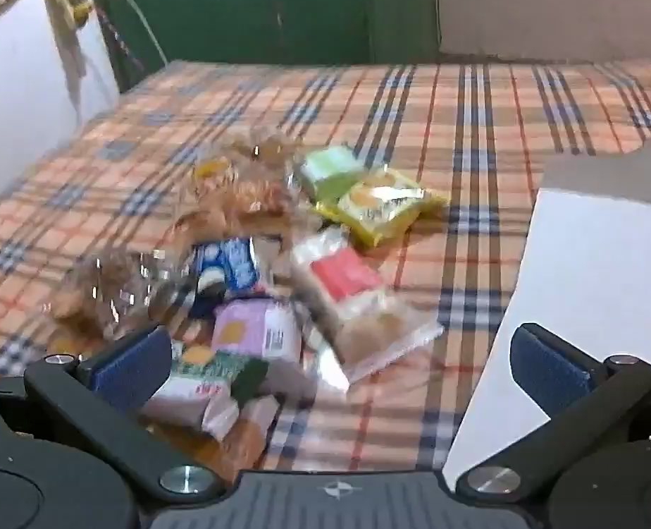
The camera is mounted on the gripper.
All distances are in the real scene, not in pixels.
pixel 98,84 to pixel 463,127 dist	87.7 cm
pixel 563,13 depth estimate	137.7 cm
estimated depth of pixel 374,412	26.3 cm
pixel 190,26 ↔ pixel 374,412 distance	89.4 cm
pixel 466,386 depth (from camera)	26.6 cm
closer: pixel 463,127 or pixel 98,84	pixel 463,127
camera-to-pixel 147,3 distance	91.8 cm
